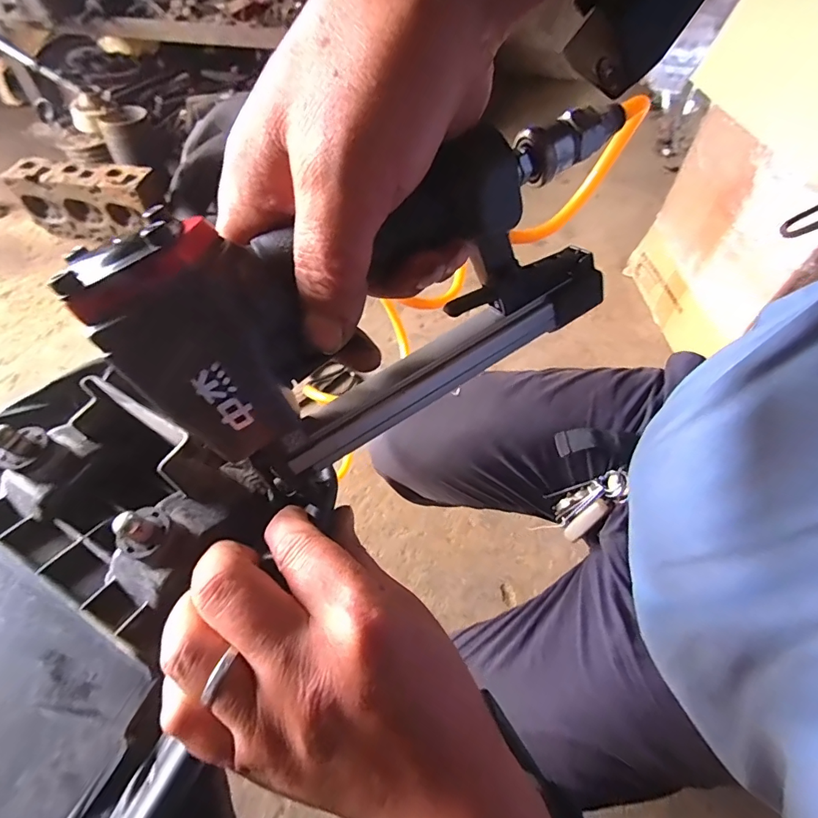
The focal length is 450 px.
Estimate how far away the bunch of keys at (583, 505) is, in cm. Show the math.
Opposite edges: (554, 520), (628, 489)
Real size ≈ 8.8 cm
Size in pixels = √((628 − 554)² + (520 − 489)²) = 80 px
Depth = focal length × real size ÷ size in pixels = 450 × 8.8 ÷ 80 = 49.5 cm
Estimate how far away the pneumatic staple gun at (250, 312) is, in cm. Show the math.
Opposite edges: (124, 377), (646, 100)
Real size ≈ 26.9 cm
Size in pixels = √((646 − 124)² + (377 − 100)²) = 591 px
Depth = focal length × real size ÷ size in pixels = 450 × 26.9 ÷ 591 = 20.5 cm
